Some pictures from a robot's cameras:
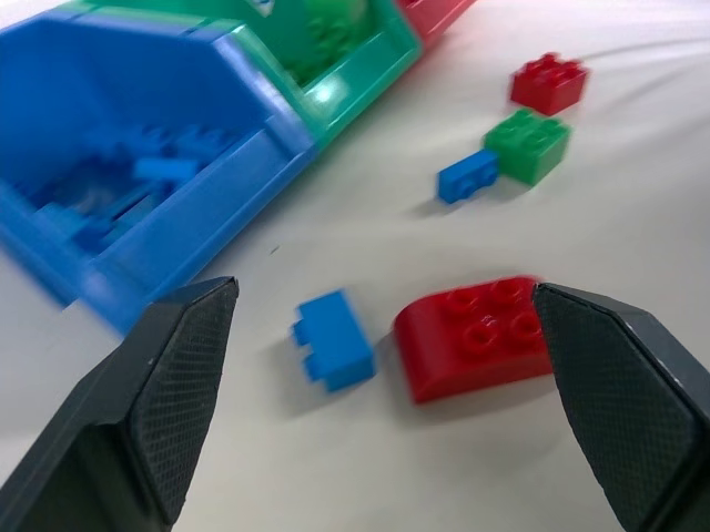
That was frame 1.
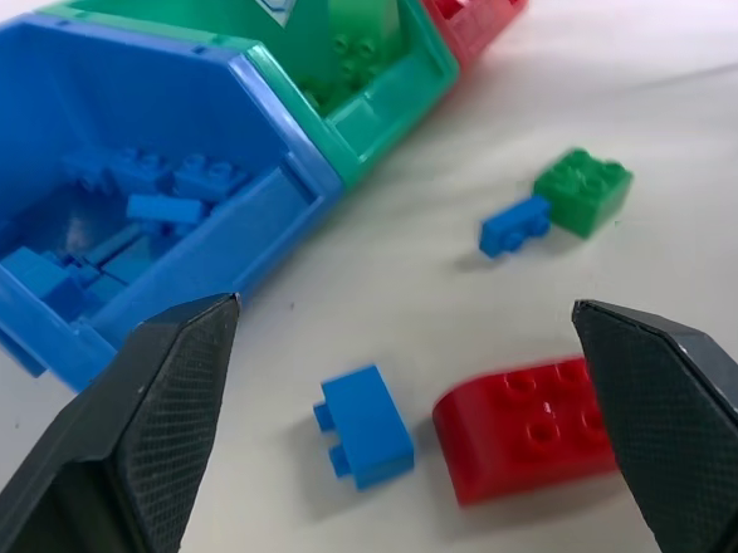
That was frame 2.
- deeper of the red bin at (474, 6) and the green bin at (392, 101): the red bin
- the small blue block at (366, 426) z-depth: 14.7 centimeters
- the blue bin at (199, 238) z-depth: 16.7 centimeters
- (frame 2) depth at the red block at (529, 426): 13.4 centimeters
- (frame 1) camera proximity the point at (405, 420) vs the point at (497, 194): the point at (405, 420)
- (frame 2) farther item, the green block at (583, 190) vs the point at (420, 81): the point at (420, 81)
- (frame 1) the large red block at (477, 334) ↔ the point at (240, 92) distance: 15.0 centimeters
